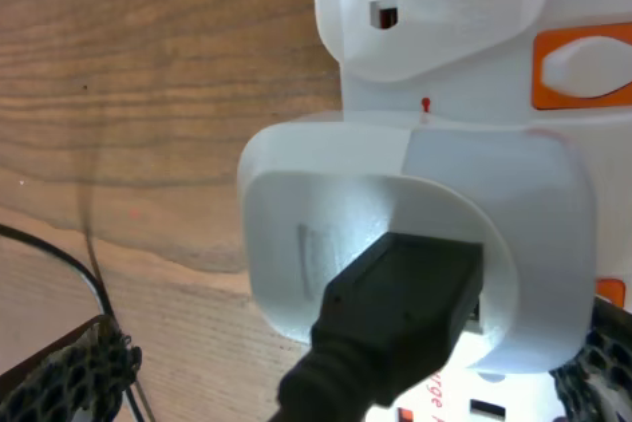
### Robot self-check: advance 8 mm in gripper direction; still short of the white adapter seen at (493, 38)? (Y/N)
Y.

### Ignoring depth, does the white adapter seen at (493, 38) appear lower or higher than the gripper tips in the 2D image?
Higher.

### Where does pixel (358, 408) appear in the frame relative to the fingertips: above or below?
Below.

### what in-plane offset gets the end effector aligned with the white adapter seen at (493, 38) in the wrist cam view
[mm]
35 mm to the right, 61 mm up.

